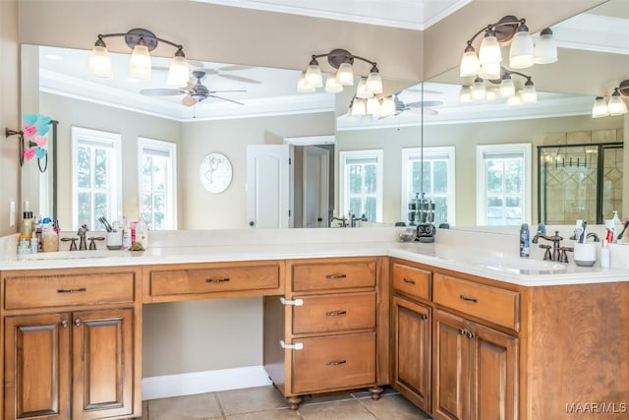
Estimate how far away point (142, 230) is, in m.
2.740
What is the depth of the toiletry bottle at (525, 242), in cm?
241.8
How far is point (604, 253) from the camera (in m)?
1.996
